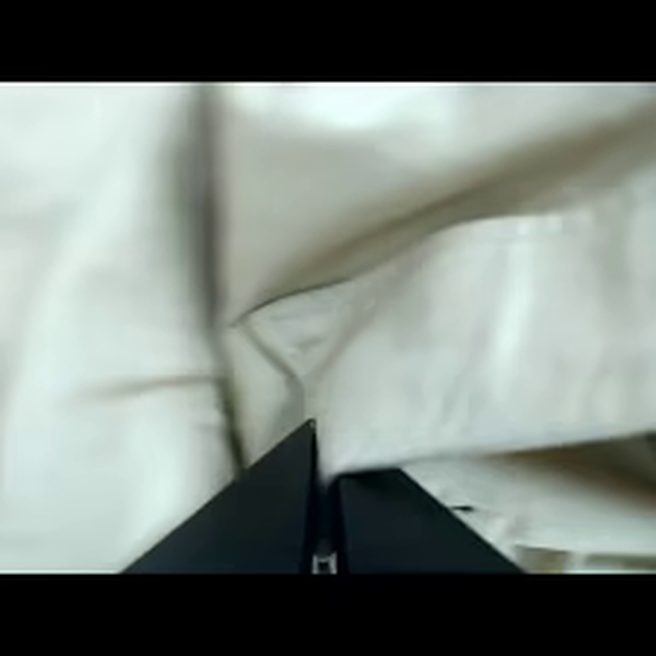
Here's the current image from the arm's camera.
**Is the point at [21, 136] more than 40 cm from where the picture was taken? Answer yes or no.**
No.

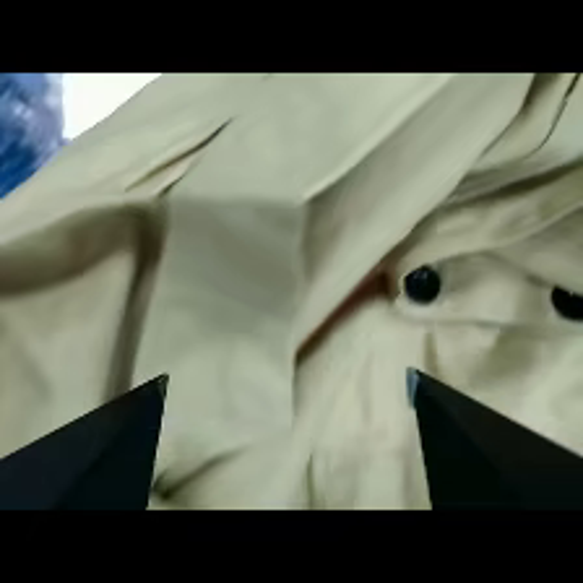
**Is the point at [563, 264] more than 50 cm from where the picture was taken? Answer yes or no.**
No.

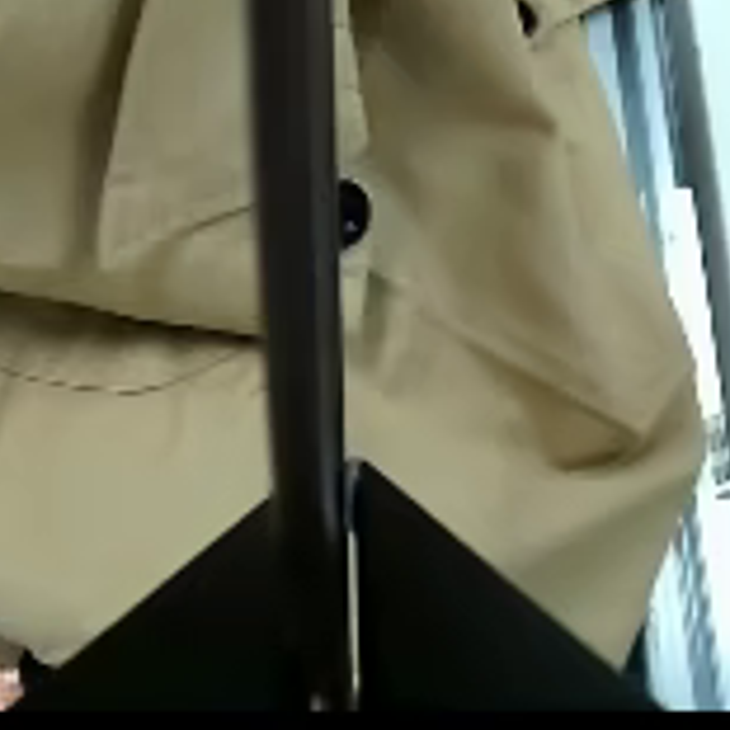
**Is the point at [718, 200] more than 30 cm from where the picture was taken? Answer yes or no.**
Yes.

